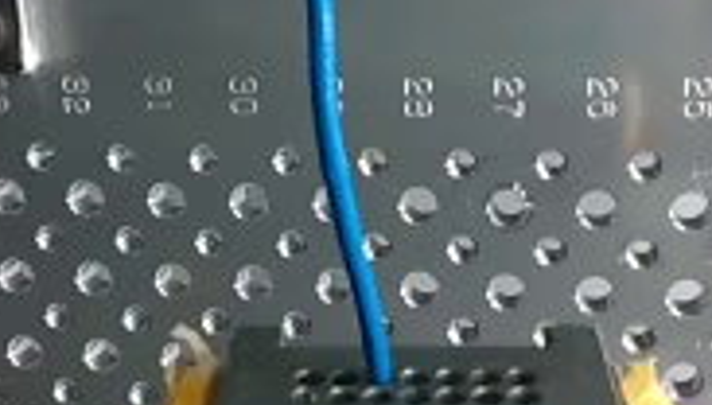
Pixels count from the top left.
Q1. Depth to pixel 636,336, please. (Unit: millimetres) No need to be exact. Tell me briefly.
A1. It's roughly 267 millimetres from the lens.

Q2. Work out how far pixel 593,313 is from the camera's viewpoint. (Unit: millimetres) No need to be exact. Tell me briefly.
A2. About 264 millimetres from the camera.

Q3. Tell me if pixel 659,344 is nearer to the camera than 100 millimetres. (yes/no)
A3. No

